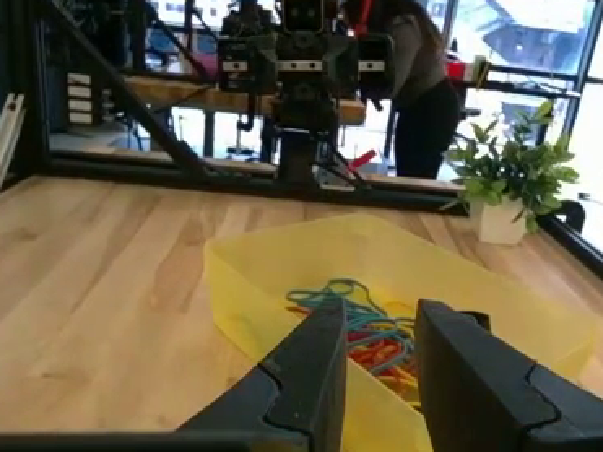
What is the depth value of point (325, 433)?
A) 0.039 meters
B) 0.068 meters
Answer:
B)
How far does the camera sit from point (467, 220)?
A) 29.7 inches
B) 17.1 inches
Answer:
A)
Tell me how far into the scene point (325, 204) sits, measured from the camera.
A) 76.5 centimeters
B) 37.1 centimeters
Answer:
A)
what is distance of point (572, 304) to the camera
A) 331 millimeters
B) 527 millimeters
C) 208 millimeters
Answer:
B)
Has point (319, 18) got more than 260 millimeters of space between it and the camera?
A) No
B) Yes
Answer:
B)
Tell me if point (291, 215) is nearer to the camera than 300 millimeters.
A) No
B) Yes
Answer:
A)
